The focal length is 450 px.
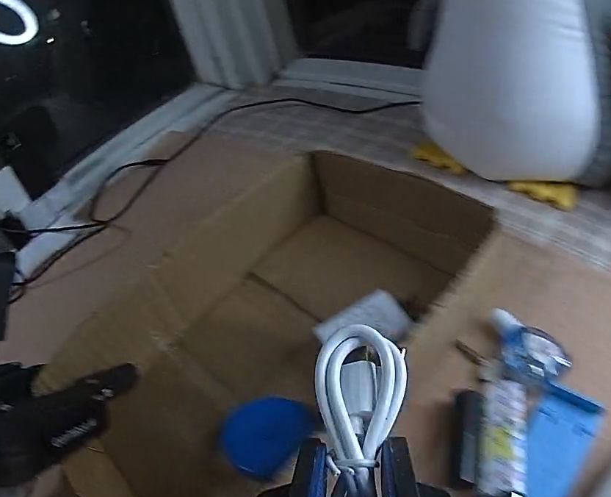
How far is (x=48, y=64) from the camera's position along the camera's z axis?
0.486m

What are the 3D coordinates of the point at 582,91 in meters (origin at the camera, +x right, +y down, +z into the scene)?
(0.196, -0.126, 0.276)

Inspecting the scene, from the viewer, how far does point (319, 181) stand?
0.355 metres

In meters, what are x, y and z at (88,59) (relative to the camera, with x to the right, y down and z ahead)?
(-0.293, -0.266, 0.528)

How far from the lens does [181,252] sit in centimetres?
29.8

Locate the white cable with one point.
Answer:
(362,398)

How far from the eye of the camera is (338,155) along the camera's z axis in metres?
0.324

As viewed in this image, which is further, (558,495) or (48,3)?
(48,3)

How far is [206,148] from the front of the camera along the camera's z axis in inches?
21.19

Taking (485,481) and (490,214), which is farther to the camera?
(490,214)

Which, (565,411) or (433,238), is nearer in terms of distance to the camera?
(565,411)

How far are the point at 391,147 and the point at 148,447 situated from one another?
34.7cm

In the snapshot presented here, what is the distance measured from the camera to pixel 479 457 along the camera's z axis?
194 mm

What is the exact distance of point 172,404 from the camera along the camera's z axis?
0.272m

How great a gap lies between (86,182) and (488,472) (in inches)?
21.93

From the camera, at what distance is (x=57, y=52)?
490mm

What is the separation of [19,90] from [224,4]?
0.294 m

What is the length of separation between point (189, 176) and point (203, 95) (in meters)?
0.216
